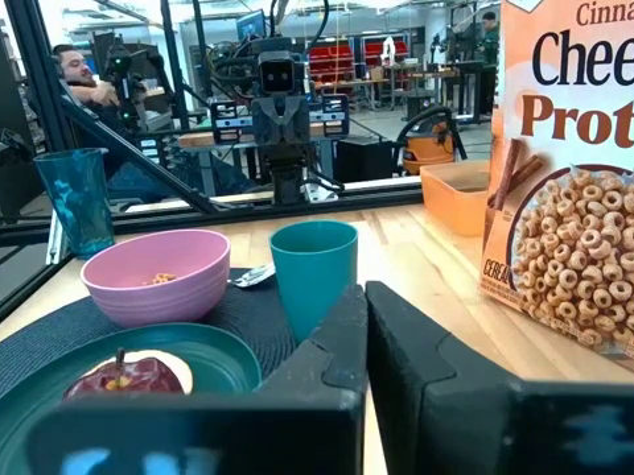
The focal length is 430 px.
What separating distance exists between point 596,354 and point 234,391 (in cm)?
29.8

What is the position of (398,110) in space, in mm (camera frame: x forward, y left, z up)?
(5488, -1039, 1635)

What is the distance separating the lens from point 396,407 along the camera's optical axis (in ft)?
0.243

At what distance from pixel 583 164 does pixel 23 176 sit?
4592 mm

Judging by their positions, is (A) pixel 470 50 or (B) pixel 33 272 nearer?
(B) pixel 33 272

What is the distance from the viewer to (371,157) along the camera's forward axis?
303.7 cm

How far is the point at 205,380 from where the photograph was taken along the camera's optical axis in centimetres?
35.0

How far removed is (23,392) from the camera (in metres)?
0.324

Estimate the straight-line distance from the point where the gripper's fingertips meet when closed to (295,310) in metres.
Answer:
0.271

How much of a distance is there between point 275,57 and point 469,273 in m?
0.380

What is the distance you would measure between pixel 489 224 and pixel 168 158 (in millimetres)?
1958

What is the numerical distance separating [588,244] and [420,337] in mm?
351

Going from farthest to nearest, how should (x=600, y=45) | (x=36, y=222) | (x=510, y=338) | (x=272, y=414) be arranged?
(x=36, y=222) → (x=510, y=338) → (x=600, y=45) → (x=272, y=414)

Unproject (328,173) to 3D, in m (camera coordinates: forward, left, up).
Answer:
(2.156, -0.055, 0.322)

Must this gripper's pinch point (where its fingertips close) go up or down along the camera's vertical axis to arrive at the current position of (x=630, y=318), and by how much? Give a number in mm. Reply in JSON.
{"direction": "down", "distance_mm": 45}

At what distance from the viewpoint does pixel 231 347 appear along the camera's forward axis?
36.9 cm

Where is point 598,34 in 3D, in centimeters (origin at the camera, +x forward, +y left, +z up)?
(31.0, -20.5, 14.7)

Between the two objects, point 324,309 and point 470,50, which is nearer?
point 324,309

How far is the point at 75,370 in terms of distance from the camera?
1.180ft

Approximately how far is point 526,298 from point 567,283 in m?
0.045

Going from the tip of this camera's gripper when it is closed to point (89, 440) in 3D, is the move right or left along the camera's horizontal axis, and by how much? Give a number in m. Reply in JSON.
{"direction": "left", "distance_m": 0.028}

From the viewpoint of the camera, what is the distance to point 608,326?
344mm

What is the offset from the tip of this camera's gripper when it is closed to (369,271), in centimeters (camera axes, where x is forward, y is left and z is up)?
(42.8, -5.5, -2.4)

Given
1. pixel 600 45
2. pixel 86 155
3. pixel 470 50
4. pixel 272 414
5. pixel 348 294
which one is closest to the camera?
pixel 272 414

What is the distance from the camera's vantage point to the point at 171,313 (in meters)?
0.400

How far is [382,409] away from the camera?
0.280 ft

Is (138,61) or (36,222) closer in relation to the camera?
(36,222)
